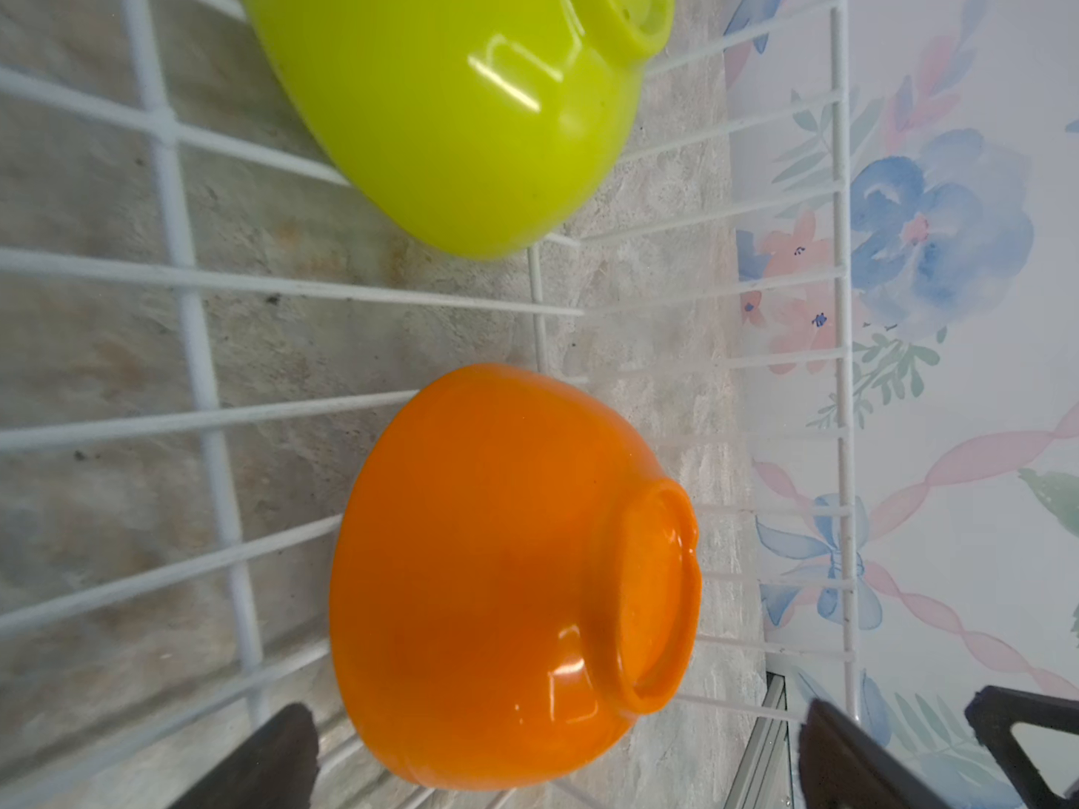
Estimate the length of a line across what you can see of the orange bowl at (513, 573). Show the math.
Real size ≈ 9.7 cm
Edges: (334, 557), (699, 609)
Size in the image = √((699 - 334)² + (609 - 557)²) = 369 px
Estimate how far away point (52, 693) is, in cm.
9.6
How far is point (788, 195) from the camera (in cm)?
48.7
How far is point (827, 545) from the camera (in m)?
0.54
